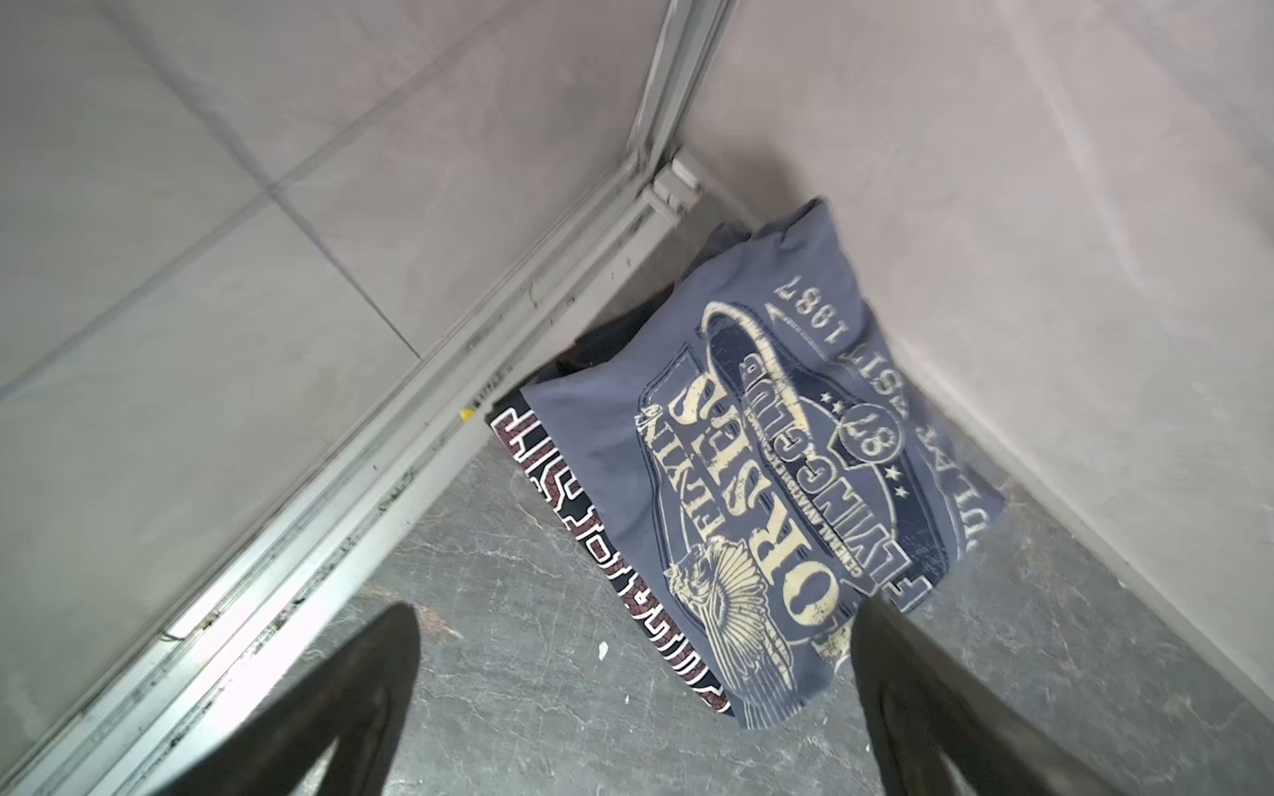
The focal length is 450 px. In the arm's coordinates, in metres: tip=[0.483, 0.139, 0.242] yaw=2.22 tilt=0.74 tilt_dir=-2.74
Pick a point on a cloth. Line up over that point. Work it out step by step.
Cloth: pixel (750, 440)
Spot straight below the gripper: (559, 549)
Offset right in the picture ≈ 0.112 m
Offset up in the picture ≈ 0.063 m
Picture right, in the arm's axes = (cos(yaw), sin(yaw)) = (cos(2.22), sin(2.22)) = (-0.605, 0.797)
Picture up, in the arm's axes = (-sin(yaw), cos(yaw)) = (-0.797, -0.605)
Move = offset right * picture right + offset up * picture up = 0.112 * (-0.605, 0.797) + 0.063 * (-0.797, -0.605) = (-0.118, 0.051) m
New position = tip + move = (0.483, 0.139) + (-0.118, 0.051) = (0.365, 0.190) m
Length of the move = sqrt((-0.118)^2 + 0.051^2) = 0.129 m
Lined up already (within 0.02 m)? 0.129 >= 0.02, so no
